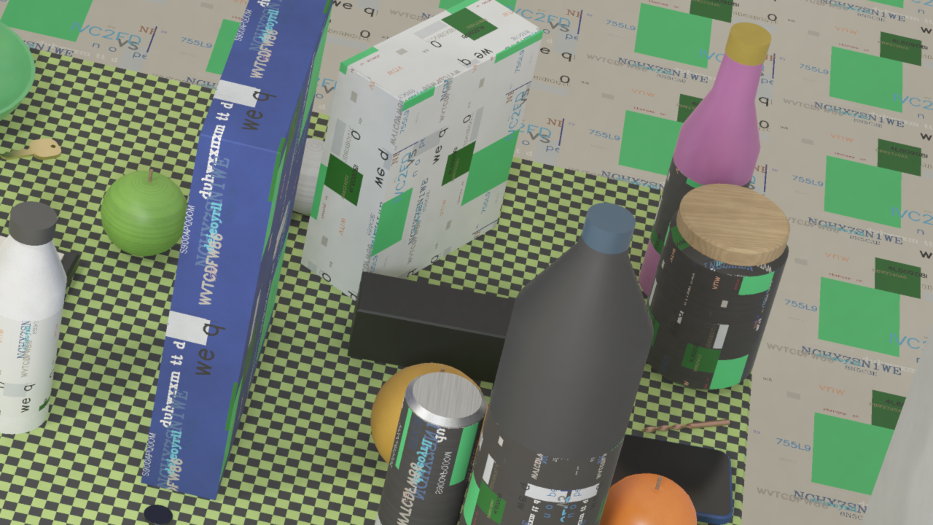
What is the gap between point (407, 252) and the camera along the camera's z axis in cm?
230.9

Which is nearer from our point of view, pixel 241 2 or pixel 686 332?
pixel 686 332

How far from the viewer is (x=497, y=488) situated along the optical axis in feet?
6.534

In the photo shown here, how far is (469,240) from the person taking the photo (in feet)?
7.807

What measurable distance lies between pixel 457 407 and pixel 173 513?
21.3 centimetres

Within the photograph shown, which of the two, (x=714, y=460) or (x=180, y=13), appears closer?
(x=714, y=460)

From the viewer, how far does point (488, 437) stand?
1.990 metres

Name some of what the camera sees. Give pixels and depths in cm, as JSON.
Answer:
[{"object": "key", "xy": [36, 150], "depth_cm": 236.4}, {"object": "jar", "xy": [716, 285], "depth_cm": 222.8}]

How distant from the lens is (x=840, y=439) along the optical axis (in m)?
3.315

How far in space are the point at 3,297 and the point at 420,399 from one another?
0.280 metres

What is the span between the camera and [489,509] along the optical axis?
78.91 inches

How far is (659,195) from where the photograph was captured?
247.6 centimetres

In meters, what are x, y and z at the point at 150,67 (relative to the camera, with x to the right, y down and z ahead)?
(-0.361, -0.223, 3.613)

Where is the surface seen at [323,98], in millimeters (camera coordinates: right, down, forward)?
(-165, -189, 3630)

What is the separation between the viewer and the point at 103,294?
88.55 inches

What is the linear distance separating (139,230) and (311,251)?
131mm

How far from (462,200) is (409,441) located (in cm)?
35.4

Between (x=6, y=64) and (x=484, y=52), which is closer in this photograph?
(x=484, y=52)
